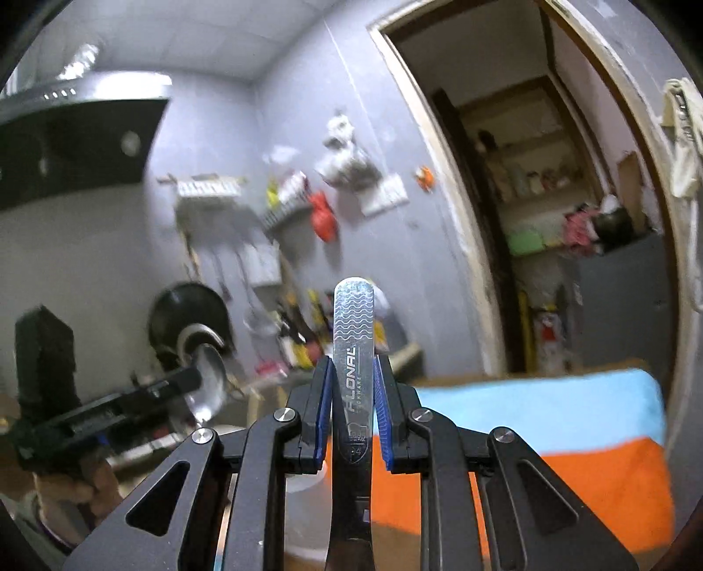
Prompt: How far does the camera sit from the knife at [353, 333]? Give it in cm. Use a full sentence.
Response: The camera sees the knife at [353, 333] at a depth of 12.3 cm.

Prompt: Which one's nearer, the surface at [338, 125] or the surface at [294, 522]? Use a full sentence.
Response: Of the surface at [338, 125] and the surface at [294, 522], the lower depth value goes to the surface at [294, 522].

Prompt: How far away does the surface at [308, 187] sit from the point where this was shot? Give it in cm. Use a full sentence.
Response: In camera coordinates, the surface at [308, 187] has a depth of 102.7 cm.

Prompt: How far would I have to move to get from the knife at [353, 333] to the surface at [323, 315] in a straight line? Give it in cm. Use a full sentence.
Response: The 3D distance between the knife at [353, 333] and the surface at [323, 315] comes to 90.2 cm.

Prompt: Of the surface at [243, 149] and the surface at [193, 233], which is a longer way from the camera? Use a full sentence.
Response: Of the surface at [243, 149] and the surface at [193, 233], the one farther from the camera is the surface at [243, 149].

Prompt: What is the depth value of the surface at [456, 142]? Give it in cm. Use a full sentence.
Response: The estimated depth of the surface at [456, 142] from the camera is 136.7 cm.

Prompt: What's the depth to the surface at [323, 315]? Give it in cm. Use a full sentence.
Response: The surface at [323, 315] has a depth from the camera of 101.7 cm.

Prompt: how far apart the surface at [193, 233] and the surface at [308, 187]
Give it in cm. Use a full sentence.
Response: From the surface at [193, 233] to the surface at [308, 187] it is 49.1 cm.

